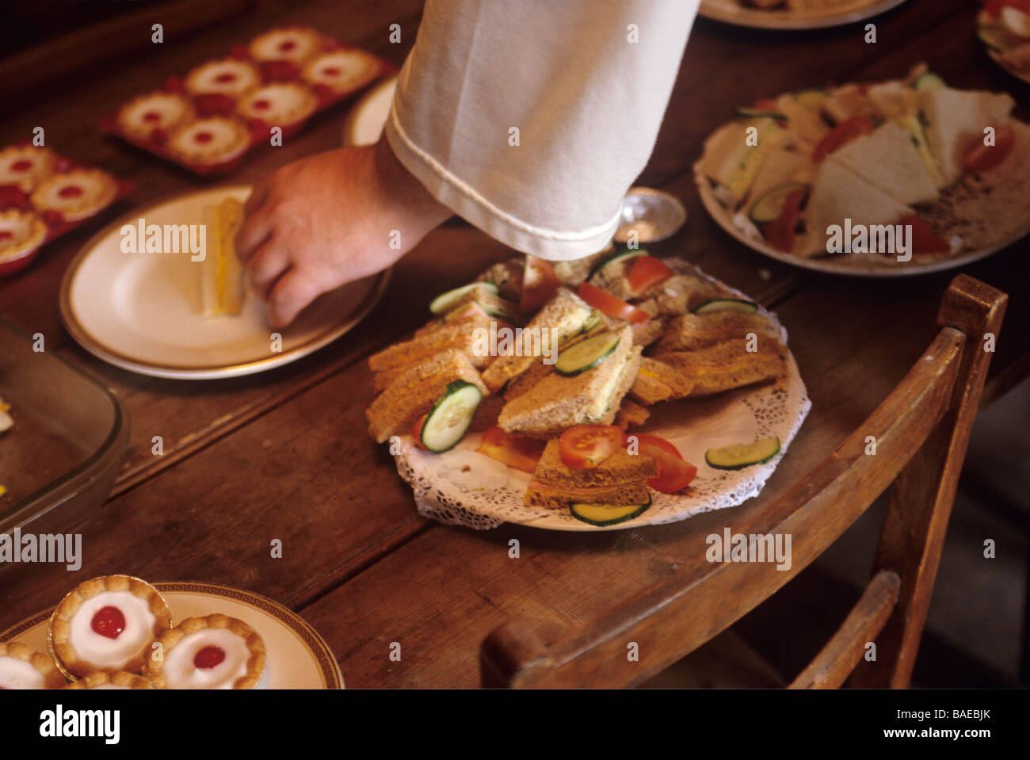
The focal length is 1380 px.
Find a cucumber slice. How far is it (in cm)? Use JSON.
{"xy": [607, 513], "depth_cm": 83.6}
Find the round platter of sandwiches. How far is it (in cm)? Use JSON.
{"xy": [586, 395], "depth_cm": 86.1}
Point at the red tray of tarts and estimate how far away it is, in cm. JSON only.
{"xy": [246, 99], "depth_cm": 122.4}
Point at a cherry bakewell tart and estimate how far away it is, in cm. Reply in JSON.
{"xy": [108, 625], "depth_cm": 76.8}
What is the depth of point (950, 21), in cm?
132.9
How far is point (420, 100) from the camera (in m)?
0.897
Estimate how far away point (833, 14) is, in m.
1.311
